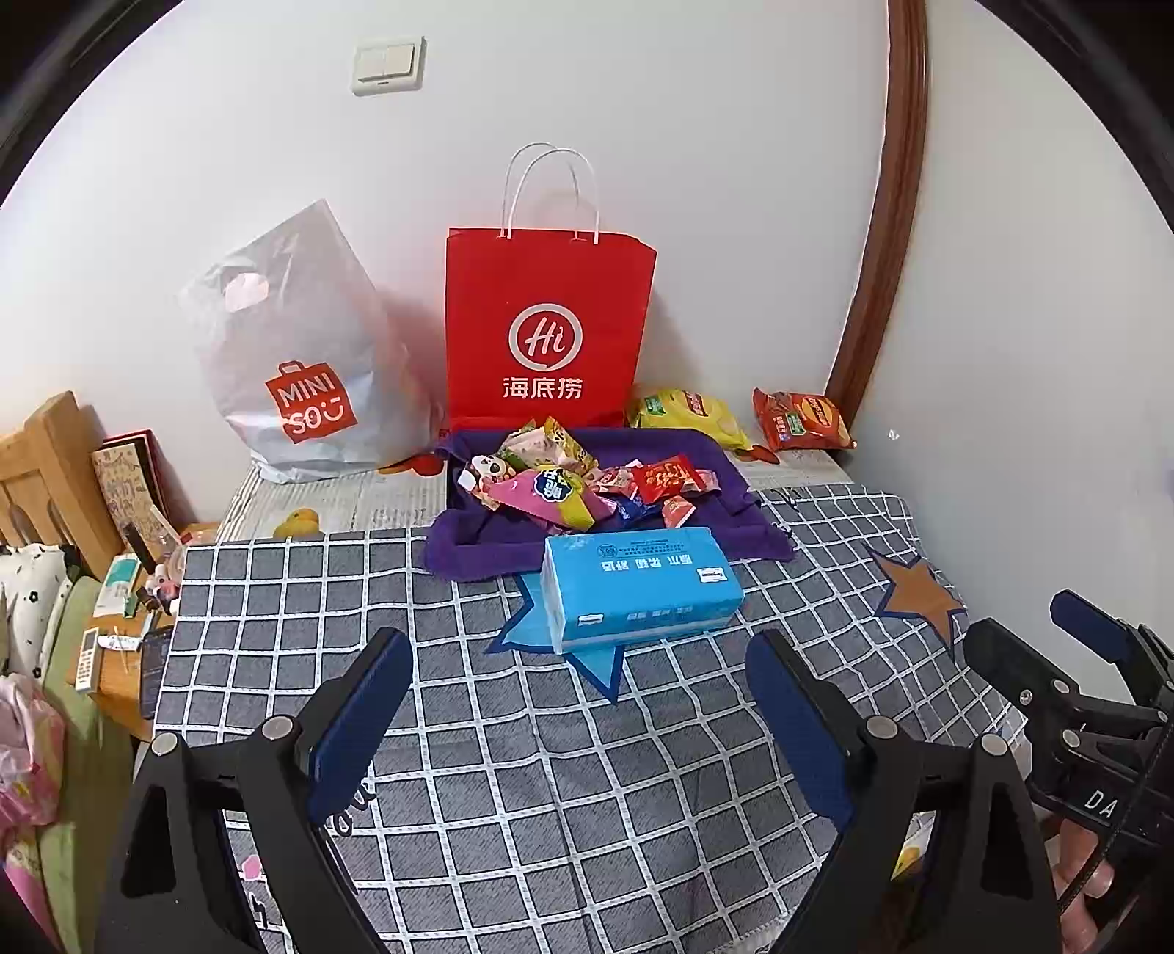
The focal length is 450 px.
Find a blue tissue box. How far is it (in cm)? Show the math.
Location: (642, 584)
Edges: (633, 531), (648, 639)
Size in pixels = √((648 − 633)² + (639 − 531)²) = 109 px
True size ≈ 9.2 cm
Distance from the camera = focal length × true size / size in pixels = 450 × 9.2 / 109 = 38.0 cm
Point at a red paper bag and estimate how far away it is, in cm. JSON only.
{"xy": [544, 310], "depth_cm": 46.2}
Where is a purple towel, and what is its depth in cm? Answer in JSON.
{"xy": [503, 548], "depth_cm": 38.9}
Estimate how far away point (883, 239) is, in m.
0.537
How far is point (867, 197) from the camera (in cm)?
51.9
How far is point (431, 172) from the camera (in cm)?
42.1
